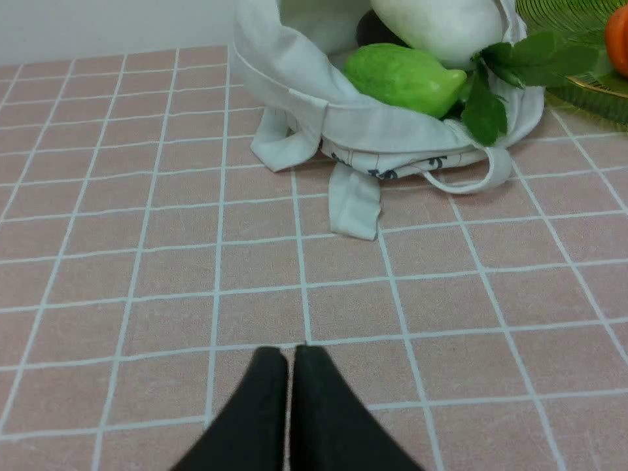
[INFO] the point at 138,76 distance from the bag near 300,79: 246 mm
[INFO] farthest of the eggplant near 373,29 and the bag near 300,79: the eggplant
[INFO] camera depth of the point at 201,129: 443 mm
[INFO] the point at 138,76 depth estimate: 512 mm
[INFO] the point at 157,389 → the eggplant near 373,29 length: 333 mm
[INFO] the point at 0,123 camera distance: 461 mm
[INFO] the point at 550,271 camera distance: 323 mm
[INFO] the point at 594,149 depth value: 404 mm
